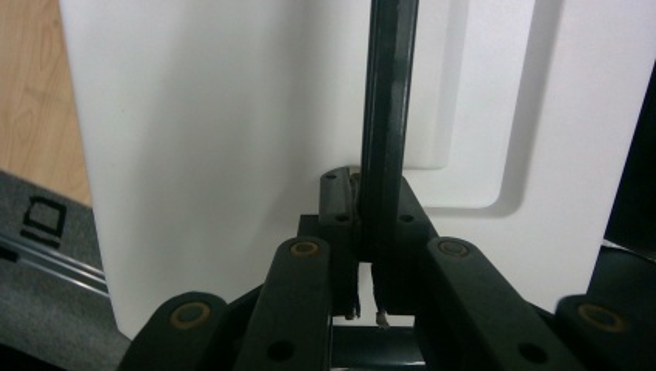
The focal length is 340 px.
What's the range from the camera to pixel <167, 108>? Approx. 169 millimeters
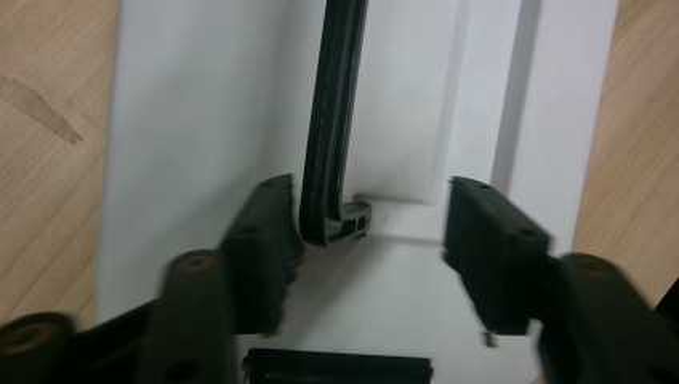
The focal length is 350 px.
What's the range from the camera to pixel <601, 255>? Approx. 168 millimeters
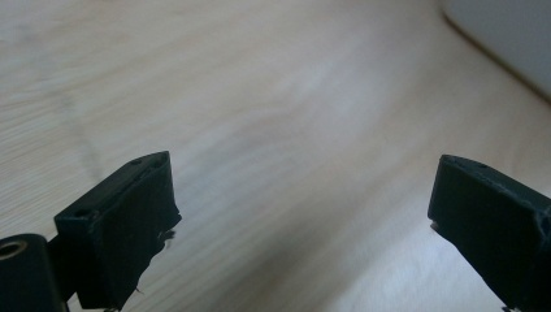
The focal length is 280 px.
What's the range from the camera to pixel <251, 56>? Approx. 195 millimeters
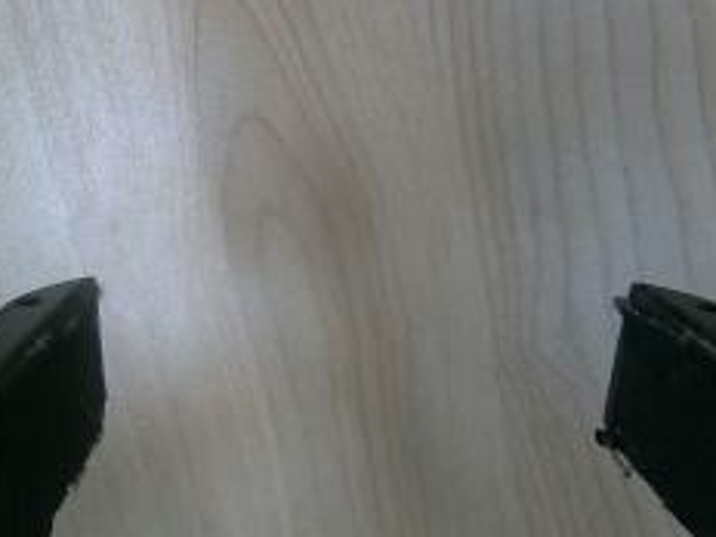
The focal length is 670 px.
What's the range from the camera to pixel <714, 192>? Approx. 164 millimeters
